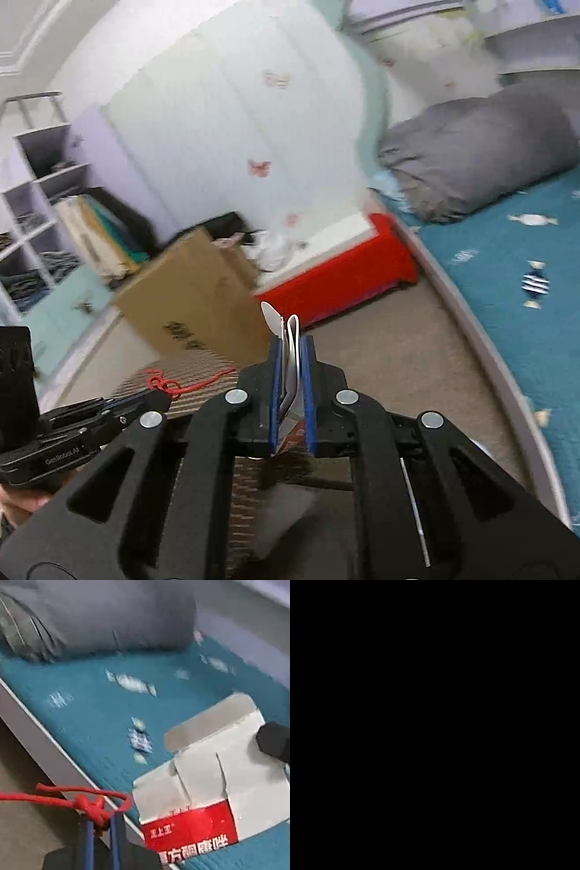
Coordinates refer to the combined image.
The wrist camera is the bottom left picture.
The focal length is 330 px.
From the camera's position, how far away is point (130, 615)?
1154 millimetres

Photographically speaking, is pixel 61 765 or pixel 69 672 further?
pixel 69 672

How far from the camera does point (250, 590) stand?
150.2 centimetres

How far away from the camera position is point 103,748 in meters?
0.79

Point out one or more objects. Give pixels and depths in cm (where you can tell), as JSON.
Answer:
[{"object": "flattened carton", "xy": [212, 790], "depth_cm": 18.2}, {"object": "red cord", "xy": [43, 799]}]

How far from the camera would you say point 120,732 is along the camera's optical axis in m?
0.86

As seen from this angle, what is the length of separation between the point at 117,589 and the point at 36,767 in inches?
30.05

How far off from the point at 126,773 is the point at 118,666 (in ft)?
1.75

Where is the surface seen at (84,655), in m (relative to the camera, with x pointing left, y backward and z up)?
(0.210, -1.119, 0.248)

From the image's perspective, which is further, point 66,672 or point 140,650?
point 140,650

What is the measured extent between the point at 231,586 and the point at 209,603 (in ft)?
0.58

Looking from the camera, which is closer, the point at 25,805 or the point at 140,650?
the point at 25,805

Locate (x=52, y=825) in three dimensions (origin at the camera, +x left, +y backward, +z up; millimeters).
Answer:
(312, -1046, -347)

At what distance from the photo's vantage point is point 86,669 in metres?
1.08

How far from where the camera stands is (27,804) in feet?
3.55

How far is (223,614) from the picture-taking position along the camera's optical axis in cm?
164.9

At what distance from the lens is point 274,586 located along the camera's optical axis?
1.39 meters

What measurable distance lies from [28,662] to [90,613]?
26.7cm
